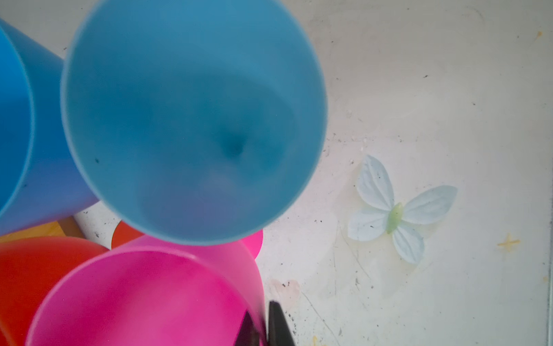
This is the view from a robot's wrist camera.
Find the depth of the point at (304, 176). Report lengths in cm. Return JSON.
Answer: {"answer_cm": 7.5}
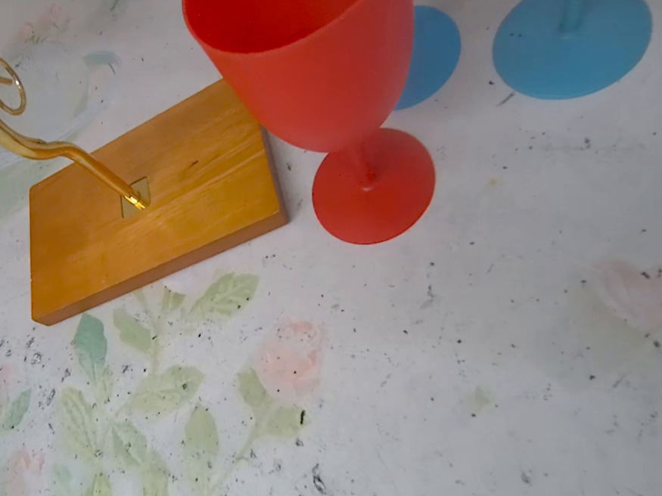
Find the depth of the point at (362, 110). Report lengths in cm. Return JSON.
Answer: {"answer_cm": 22.2}
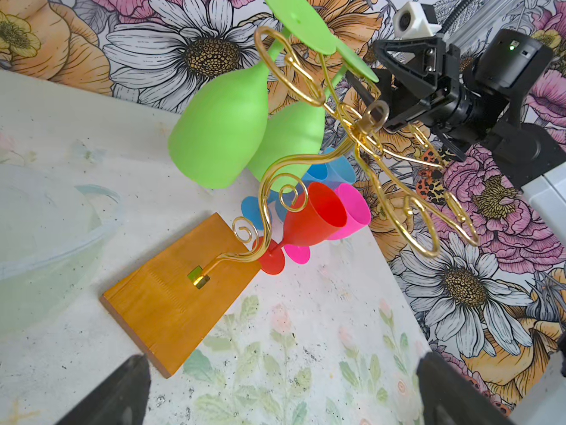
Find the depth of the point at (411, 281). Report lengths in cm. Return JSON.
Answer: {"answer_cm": 86.3}
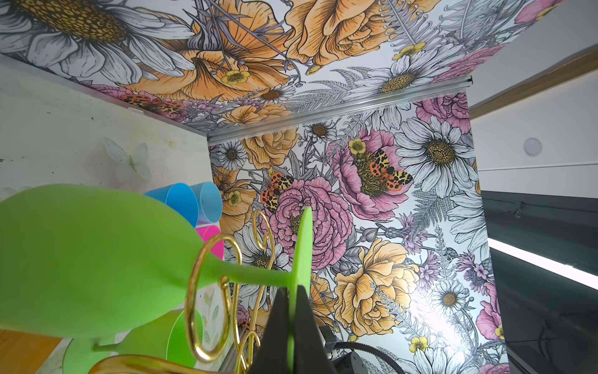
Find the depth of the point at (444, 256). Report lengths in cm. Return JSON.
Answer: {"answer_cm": 75.0}
